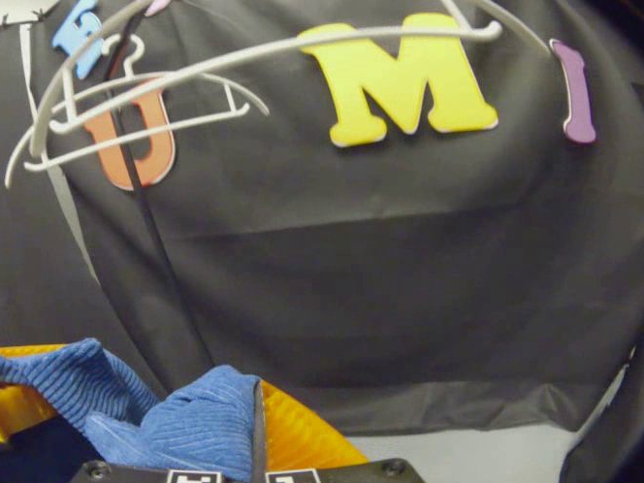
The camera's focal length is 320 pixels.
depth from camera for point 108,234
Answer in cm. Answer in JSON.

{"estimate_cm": 64.5}

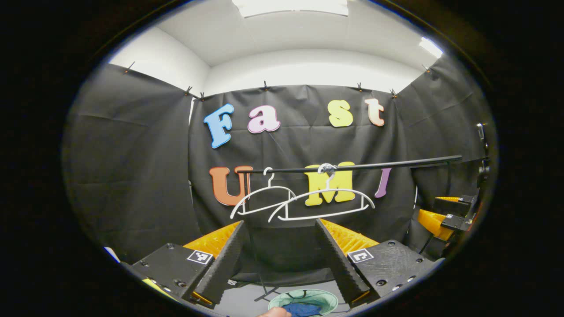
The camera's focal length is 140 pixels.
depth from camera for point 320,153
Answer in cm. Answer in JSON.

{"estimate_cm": 84.6}

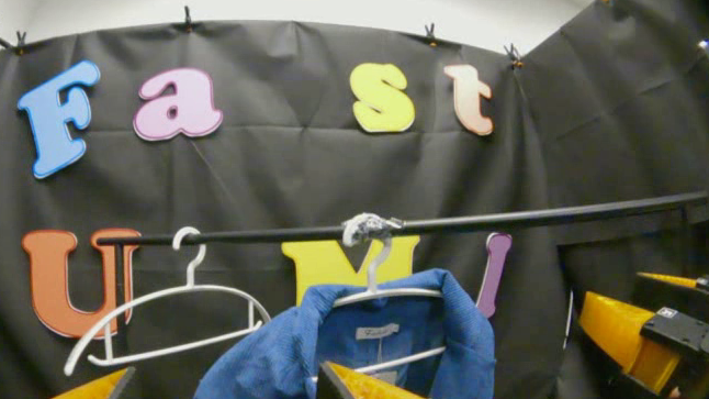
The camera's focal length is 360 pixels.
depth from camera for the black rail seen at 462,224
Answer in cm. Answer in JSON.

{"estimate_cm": 35.6}

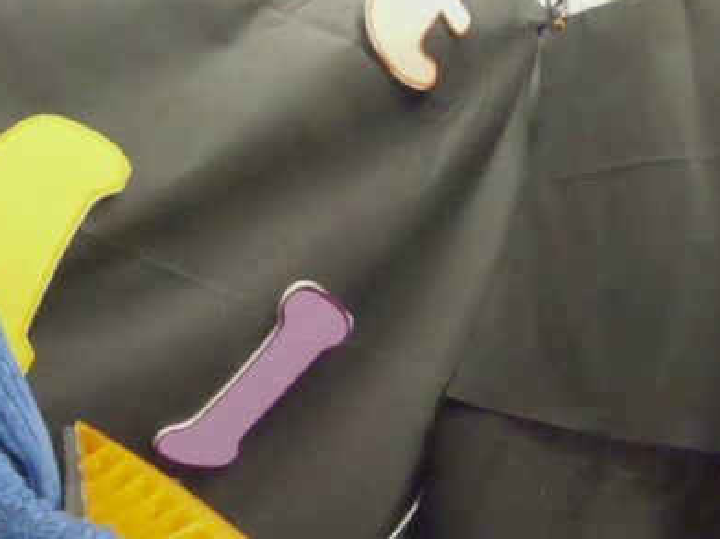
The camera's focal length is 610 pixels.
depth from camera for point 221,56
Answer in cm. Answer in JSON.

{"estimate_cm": 62.0}

